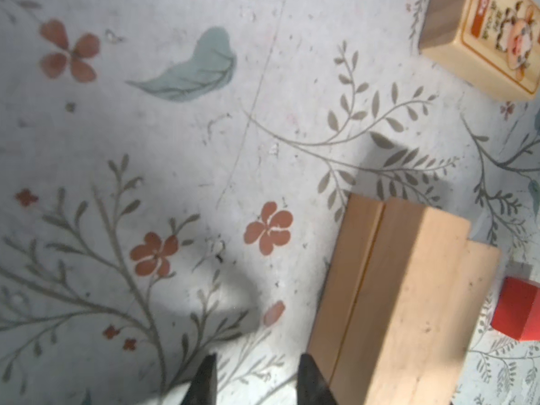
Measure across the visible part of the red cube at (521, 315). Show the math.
Real size ≈ 3.2 cm
Edge pixels: (513, 339), (533, 281)
Apparent size = √((533 - 513)² + (339 - 281)²) = 61 px
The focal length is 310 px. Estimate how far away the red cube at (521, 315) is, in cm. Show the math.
Distance = focal length × real size / apparent size = 310 × 3.2 / 61 = 16.3 cm
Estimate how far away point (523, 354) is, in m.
0.209
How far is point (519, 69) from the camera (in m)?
0.120
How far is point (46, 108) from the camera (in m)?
0.069
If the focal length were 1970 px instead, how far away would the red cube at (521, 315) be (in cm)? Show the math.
Distance = focal length × real size / apparent size = 1970 × 3.2 / 61 = 103.3 cm
